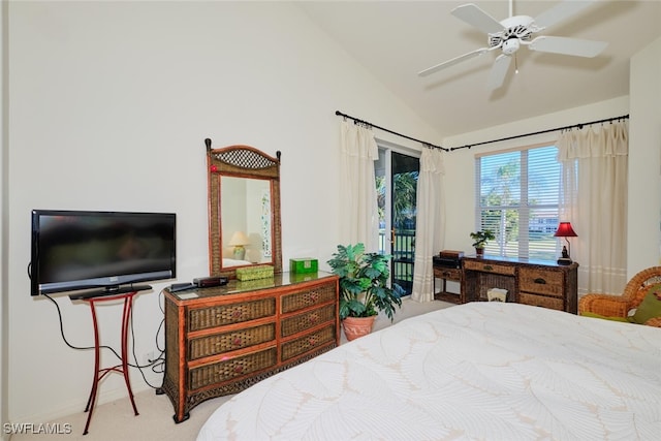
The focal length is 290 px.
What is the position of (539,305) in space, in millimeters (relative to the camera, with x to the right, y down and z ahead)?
(2458, 995, 3416)

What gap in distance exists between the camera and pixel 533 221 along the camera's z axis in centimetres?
398

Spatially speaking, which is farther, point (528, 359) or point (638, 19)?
point (638, 19)

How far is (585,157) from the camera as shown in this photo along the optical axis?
346 centimetres

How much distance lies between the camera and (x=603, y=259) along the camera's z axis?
3.34 meters

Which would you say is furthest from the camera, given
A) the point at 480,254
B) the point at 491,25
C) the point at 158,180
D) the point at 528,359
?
the point at 480,254

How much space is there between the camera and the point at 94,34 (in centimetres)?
193

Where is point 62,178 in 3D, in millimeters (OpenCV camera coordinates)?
(-1682, -266, 1824)

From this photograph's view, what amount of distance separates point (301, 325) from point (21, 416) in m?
1.75

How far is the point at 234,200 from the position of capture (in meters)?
2.50

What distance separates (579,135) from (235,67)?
13.0 feet

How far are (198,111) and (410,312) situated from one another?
3380mm

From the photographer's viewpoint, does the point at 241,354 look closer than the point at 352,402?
No

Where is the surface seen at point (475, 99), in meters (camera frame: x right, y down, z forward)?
(1.87, -1.56, 3.74)

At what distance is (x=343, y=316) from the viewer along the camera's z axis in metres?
2.88

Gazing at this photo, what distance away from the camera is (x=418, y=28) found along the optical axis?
2.92 m

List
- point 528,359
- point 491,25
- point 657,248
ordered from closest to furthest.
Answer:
point 528,359
point 491,25
point 657,248

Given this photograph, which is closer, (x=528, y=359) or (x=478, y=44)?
(x=528, y=359)

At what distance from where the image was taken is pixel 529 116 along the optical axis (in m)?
3.94

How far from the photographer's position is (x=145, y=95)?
2.11 meters

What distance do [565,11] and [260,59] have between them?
228cm

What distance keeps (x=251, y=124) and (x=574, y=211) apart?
12.8 ft

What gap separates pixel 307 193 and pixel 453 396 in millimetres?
2384
